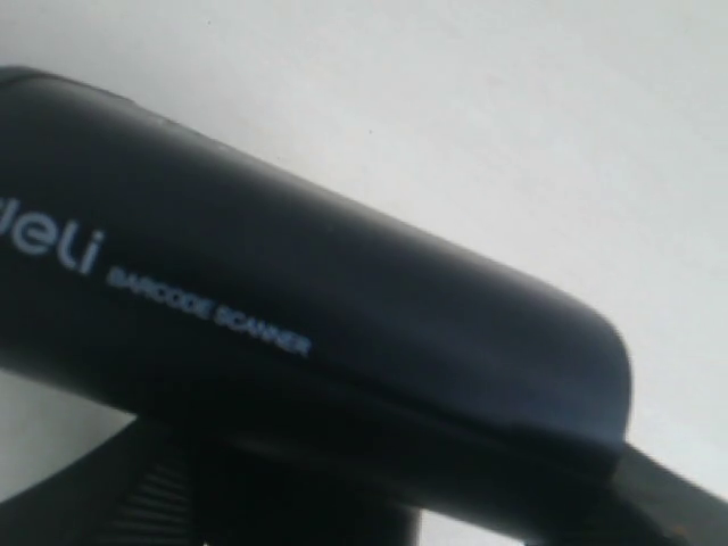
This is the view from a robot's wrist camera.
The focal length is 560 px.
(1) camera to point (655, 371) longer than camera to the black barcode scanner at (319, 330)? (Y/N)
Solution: Y
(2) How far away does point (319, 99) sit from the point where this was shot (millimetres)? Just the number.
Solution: 195
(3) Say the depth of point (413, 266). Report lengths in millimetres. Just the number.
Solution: 80
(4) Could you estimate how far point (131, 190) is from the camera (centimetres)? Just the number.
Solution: 7.0
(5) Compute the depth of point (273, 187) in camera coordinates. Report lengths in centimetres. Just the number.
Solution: 7.9
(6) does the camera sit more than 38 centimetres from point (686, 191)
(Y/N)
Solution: N
